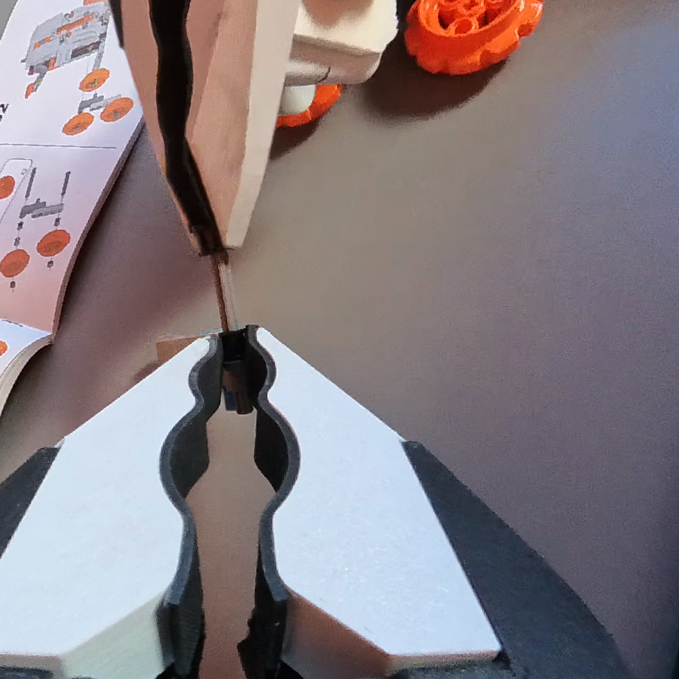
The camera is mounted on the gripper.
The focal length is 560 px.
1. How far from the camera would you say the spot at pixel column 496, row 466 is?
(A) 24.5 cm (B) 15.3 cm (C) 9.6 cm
(B) 15.3 cm
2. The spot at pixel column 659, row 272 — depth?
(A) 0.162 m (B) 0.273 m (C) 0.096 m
(A) 0.162 m
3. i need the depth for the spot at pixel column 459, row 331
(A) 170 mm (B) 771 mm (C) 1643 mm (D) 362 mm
(A) 170 mm
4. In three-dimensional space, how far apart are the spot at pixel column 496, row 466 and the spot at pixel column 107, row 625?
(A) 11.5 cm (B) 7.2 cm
(A) 11.5 cm
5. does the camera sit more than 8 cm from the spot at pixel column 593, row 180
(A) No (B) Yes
(B) Yes
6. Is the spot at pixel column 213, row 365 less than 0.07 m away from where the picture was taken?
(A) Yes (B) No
(B) No
